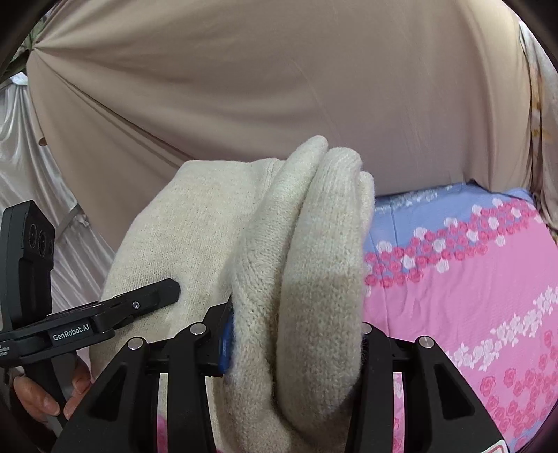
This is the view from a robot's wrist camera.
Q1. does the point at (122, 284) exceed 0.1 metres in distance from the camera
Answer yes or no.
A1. Yes

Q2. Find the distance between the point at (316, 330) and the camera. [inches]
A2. 2.7 inches

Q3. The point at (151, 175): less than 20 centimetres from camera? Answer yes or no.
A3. No

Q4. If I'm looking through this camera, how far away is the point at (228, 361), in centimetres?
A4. 7.2 centimetres

